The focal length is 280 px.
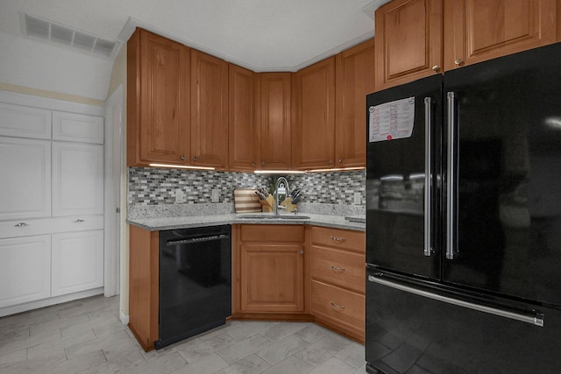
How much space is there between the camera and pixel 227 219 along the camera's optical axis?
2541 mm

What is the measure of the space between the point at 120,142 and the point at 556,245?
3168mm

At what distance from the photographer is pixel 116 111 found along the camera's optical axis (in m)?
2.97

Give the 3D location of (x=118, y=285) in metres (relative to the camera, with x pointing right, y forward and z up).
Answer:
(-1.86, 3.27, -1.13)

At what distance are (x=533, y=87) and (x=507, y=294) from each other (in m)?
0.93

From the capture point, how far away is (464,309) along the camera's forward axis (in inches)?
55.6

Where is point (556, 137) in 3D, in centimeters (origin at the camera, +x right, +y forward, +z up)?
(113, 117, 20)

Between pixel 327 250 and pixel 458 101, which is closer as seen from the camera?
pixel 458 101

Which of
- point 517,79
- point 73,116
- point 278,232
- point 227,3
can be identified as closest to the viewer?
point 517,79

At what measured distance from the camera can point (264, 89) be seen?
308 cm

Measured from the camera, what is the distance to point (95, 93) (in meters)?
3.15

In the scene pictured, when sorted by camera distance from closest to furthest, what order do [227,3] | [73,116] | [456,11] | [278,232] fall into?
[456,11]
[227,3]
[278,232]
[73,116]

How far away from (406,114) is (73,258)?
11.5 feet

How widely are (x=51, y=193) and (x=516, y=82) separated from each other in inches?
150

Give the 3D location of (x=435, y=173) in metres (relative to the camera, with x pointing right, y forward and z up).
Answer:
(0.82, 1.50, 0.07)

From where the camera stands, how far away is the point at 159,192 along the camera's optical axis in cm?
269

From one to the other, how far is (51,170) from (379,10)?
11.0ft

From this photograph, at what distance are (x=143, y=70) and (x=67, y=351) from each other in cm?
222

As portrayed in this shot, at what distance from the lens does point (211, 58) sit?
2734 mm

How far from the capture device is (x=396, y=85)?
1.82 meters

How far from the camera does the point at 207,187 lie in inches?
119

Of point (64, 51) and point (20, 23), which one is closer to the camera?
point (20, 23)
